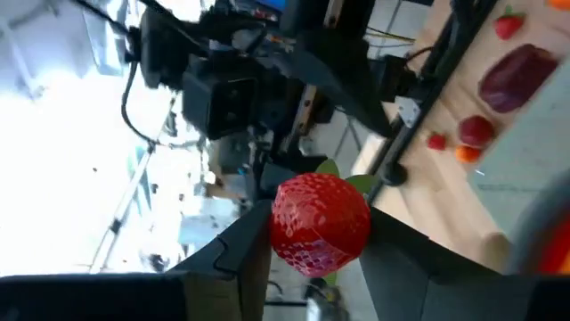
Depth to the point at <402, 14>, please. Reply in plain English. From where the picture was taken, the point at <402, 14> is about 92.8in away.
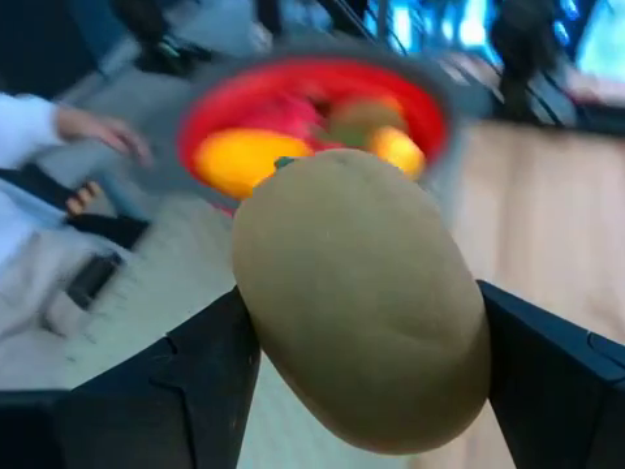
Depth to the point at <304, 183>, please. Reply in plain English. From where the picture was taken, the point at <304, 183> is about 3.4in away.
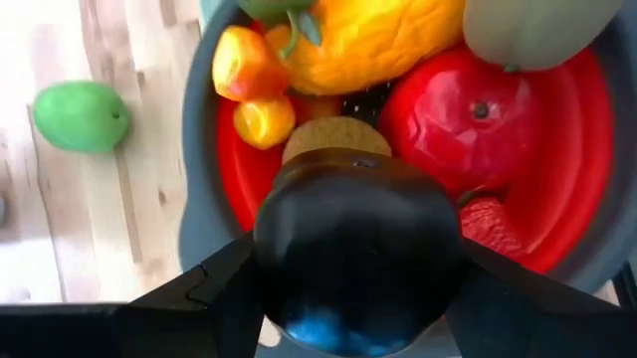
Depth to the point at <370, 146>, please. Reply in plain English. From where the picture was taken, the point at <370, 146> is about 5.7in away.
